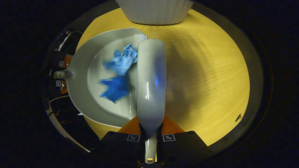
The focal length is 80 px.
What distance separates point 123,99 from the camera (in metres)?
0.15

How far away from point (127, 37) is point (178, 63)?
5.35 inches

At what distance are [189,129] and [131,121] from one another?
174 millimetres

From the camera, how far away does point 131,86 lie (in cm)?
14.3

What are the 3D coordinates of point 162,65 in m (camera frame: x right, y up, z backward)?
(0.015, 0.028, -0.087)

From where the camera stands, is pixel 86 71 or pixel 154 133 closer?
pixel 154 133

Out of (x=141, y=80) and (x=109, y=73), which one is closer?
(x=141, y=80)

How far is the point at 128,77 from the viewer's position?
0.14 m

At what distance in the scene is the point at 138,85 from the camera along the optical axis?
0.09m

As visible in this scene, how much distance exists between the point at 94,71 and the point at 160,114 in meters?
0.18

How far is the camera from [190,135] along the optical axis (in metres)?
0.06

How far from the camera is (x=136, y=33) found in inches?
5.21

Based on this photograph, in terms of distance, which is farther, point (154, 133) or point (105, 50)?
point (105, 50)

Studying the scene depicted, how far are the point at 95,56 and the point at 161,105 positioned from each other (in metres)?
0.20

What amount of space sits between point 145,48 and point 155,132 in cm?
13.0

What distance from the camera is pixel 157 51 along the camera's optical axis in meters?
0.08

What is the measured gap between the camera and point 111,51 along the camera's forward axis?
14.1 centimetres

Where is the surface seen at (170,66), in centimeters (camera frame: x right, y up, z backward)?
(4.2, 4.5, -14.8)

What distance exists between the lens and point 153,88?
8.3 centimetres

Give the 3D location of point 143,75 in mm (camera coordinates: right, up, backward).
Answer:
(-7, 14, -85)

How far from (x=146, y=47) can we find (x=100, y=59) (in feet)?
0.43
